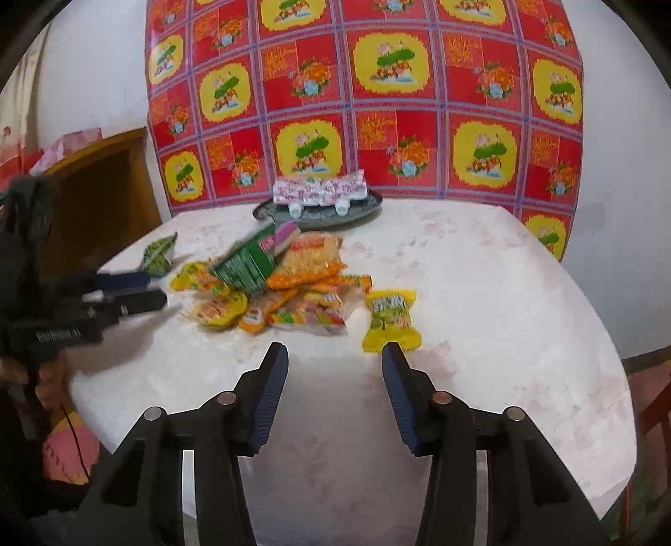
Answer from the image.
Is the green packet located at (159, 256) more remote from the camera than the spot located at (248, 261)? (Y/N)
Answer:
Y
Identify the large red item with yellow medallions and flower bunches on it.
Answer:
It is a patterned cloth or sheet hanging on the wall.
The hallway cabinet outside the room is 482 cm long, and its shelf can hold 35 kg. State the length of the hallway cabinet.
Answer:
The hallway cabinet is 482 cm long.
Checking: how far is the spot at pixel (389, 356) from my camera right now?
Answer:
10.8 centimetres
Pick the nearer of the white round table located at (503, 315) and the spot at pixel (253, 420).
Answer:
The spot at pixel (253, 420)
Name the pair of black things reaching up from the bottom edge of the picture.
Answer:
Gripper fingers
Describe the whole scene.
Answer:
A pile of colorful snack packets sits on a pale, rounded table, with a dark plate holding a pink-and-white patterned object behind it. A bright red patterned sheet hangs on the wall in the background. Black gripper fingers reach in from the bottom, and another black device is held at the left.
